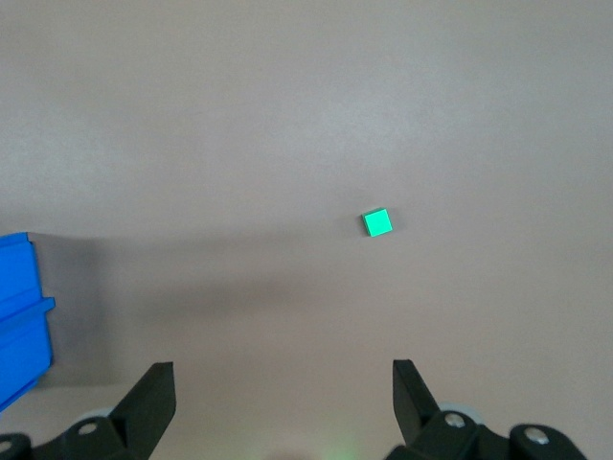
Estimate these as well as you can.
Hey, how wide's the green cube at <377, 221>?
about 3.9 centimetres
Give an estimate of the distance between the bin at <18, 334> and the green cube at <377, 221>.
about 58.3 centimetres
